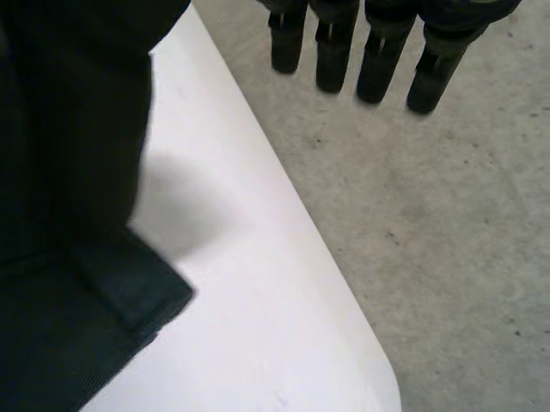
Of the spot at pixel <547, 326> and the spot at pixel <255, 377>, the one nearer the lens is the spot at pixel <255, 377>.
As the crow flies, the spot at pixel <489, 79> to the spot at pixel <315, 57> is twenty-seven centimetres.
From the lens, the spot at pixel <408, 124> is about fifty-four centimetres away.
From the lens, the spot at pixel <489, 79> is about fifty centimetres away.
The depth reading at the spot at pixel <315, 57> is fifty-six centimetres.
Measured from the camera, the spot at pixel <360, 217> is fifty-eight centimetres away.
